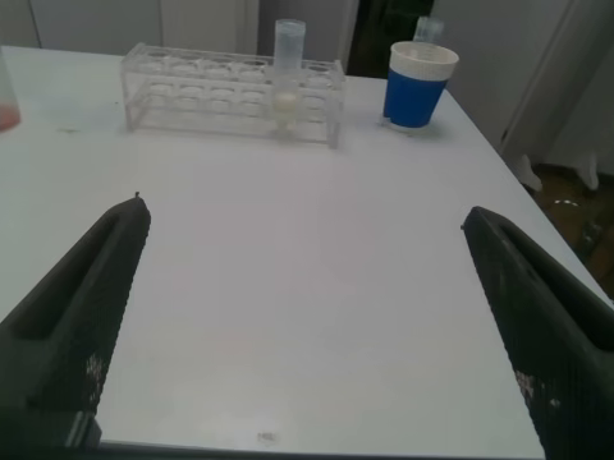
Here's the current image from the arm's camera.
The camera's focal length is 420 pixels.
### Not the length, the width: how wide is the cup at pixel (424, 61) in cm?
6.3

### The cup at pixel (424, 61) — real length in cm?
9.8

### How far from the camera would you say the cup at pixel (424, 61) is in cm?
45.4

